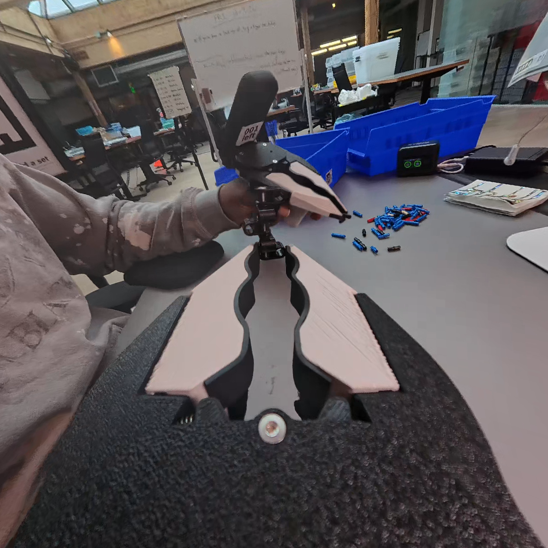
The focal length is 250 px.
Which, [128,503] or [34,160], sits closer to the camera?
[128,503]

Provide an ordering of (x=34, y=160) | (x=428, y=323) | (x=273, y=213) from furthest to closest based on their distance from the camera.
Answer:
(x=34, y=160) > (x=428, y=323) > (x=273, y=213)

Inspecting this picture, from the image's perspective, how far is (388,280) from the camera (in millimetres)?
290

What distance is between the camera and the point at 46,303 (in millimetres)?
272

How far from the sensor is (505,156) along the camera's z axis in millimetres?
435

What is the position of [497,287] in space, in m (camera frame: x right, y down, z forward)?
(0.226, 0.013, 0.247)

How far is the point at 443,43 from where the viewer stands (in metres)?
4.486

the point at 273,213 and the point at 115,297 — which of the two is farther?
the point at 115,297

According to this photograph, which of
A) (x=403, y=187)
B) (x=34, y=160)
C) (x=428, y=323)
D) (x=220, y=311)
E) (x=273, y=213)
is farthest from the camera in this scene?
(x=34, y=160)

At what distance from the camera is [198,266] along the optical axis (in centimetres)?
38.7

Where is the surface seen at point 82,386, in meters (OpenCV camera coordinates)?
(-0.181, 0.106, 0.235)

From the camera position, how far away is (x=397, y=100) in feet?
14.940

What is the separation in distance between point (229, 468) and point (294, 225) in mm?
300

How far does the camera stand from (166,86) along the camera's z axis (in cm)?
198.3

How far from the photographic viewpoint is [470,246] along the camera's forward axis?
12.02 inches

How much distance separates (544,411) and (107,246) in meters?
0.547

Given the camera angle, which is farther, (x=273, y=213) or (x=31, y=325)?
(x=31, y=325)

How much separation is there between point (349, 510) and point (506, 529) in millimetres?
27

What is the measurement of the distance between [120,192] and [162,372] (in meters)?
4.680

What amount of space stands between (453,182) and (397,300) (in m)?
0.346

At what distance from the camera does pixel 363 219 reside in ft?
1.382

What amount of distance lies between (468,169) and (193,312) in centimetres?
60.9

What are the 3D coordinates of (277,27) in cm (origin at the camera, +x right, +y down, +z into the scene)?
(3.0, -193.8, 190.2)
